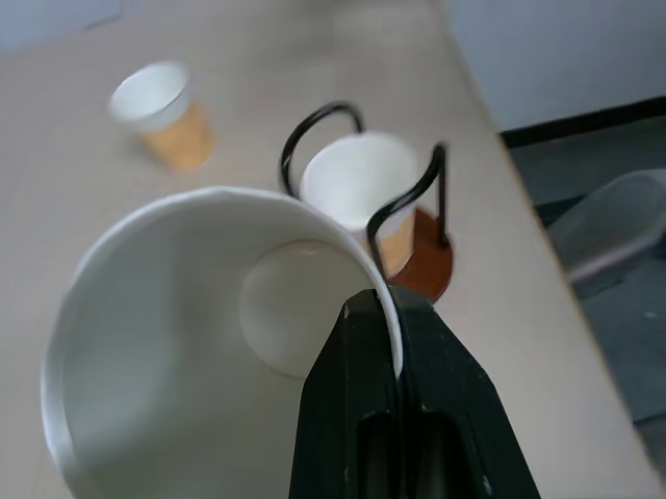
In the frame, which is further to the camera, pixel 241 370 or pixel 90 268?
pixel 241 370

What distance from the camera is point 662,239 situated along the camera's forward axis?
0.38m

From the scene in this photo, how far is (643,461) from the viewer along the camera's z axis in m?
0.23

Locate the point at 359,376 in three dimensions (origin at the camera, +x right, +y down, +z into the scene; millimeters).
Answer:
(4, 19, 63)

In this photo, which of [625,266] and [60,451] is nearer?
[60,451]

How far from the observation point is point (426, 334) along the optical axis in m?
0.07

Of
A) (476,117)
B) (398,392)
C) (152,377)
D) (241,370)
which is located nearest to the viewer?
(398,392)

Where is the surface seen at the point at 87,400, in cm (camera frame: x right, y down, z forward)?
(-4.8, 2.9, 7.9)

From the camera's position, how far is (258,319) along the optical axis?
0.455ft

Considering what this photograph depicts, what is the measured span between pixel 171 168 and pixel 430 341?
40.5cm

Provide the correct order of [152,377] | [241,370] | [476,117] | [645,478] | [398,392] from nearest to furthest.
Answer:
[398,392], [152,377], [241,370], [645,478], [476,117]

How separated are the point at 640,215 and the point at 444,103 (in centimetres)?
21.3

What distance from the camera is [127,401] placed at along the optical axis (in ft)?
0.29

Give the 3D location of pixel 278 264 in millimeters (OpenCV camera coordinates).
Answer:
(-18, 4, 132)

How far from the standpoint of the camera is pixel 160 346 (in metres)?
0.11

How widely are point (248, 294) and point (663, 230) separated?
399 millimetres

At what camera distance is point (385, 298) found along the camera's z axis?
0.07m

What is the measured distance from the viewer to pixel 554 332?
0.27 metres

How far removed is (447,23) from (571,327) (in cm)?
34.1

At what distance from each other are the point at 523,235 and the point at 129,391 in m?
0.28

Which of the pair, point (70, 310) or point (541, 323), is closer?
point (70, 310)

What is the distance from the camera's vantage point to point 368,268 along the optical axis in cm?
7.5

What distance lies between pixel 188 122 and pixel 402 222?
236 millimetres
